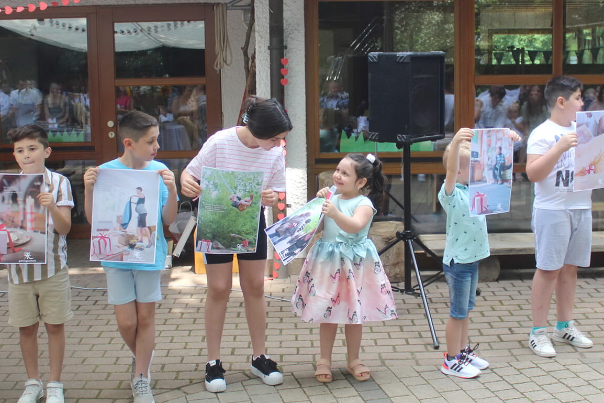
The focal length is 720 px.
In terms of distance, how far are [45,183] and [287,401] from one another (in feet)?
5.67

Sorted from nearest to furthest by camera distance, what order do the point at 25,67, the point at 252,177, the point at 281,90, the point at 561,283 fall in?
the point at 252,177, the point at 561,283, the point at 281,90, the point at 25,67

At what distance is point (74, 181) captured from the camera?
316 inches

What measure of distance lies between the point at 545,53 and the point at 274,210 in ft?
10.00

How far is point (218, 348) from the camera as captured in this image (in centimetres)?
407

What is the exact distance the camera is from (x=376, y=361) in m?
4.56

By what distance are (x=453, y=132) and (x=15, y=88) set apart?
15.4 feet

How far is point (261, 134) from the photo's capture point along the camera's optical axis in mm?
3755

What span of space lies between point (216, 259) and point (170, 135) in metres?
4.18

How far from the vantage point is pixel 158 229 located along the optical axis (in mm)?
3772

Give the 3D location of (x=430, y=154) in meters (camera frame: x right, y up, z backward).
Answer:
(1.24, 0.45, -6.97)

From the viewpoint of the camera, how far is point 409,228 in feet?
17.8

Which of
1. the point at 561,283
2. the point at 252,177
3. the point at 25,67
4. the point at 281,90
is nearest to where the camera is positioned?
the point at 252,177

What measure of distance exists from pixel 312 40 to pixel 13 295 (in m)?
3.86

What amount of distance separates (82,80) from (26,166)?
13.9ft

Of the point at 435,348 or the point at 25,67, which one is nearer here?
the point at 435,348

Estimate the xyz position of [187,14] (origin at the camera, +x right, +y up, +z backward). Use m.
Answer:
(-1.20, 1.96, -7.54)

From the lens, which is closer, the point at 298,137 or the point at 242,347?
the point at 242,347

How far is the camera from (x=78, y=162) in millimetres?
7926

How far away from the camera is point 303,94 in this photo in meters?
6.51

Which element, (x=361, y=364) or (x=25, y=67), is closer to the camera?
(x=361, y=364)

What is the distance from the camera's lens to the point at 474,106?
695 cm

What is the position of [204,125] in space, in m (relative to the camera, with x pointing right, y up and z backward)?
(-1.06, 0.82, -7.81)
